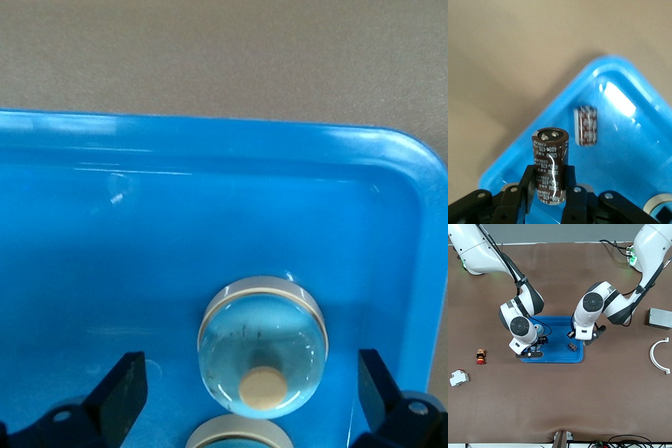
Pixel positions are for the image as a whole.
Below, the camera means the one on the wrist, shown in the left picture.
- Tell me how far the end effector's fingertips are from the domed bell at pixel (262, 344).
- I estimate 0.017 meters.
